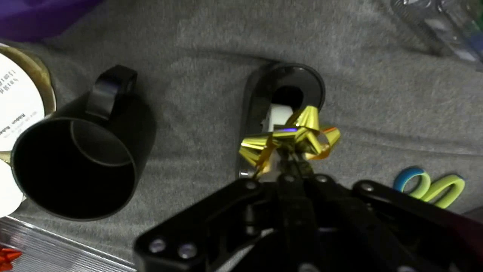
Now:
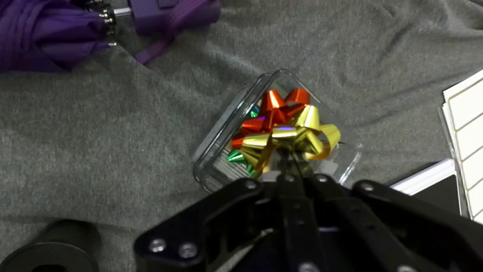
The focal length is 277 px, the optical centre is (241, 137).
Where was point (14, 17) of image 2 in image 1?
out of view
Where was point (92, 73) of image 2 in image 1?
out of view
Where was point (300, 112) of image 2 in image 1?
moved
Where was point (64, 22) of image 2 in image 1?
out of view
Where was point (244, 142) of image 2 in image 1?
moved
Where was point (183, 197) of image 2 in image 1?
[372, 52]
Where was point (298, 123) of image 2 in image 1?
moved
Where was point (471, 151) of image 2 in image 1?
out of view
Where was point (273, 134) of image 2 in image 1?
moved
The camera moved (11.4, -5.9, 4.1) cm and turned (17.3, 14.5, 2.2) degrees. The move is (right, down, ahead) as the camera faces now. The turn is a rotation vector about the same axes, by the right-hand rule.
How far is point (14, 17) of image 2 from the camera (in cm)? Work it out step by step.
In image 1: out of view, so can't triangulate
Depth by eye ≈ 18.4 cm
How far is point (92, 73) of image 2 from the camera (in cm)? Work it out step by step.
In image 1: out of view, so can't triangulate
Depth by eye ≈ 24.2 cm
